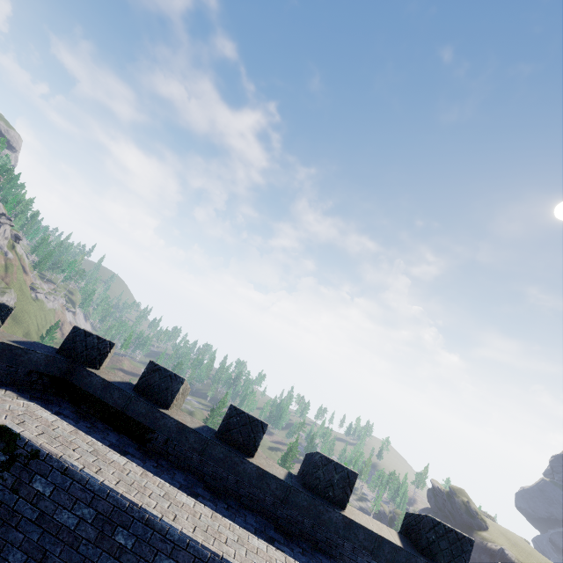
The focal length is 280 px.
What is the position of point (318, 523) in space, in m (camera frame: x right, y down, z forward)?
(1.01, 6.69, 7.77)

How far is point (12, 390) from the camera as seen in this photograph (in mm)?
7762

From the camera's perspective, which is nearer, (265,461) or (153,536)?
(153,536)

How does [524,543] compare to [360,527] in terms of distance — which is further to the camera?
[524,543]

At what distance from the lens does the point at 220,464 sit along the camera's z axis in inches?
320

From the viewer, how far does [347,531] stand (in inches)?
304

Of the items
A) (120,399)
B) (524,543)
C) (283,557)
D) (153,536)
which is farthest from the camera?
(524,543)

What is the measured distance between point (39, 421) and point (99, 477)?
174 centimetres

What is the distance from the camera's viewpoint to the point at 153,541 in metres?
4.34

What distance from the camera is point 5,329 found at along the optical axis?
77000 millimetres

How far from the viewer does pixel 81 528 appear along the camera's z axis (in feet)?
14.4

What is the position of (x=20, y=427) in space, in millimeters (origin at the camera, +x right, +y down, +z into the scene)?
(-4510, 2517, 4867)

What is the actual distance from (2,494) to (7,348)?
4.79 meters

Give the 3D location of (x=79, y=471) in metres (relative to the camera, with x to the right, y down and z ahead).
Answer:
(-3.30, 3.10, 4.60)

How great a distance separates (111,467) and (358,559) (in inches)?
278

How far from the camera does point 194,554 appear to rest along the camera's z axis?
4301 mm

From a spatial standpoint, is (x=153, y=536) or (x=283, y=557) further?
(x=283, y=557)

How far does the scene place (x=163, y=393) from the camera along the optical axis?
891 cm

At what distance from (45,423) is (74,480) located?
4.68 feet

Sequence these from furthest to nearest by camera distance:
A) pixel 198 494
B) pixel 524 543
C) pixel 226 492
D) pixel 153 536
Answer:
1. pixel 524 543
2. pixel 226 492
3. pixel 198 494
4. pixel 153 536

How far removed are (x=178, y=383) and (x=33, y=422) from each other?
409 cm

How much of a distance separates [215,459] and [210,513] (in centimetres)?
320

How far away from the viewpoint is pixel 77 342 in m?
8.98
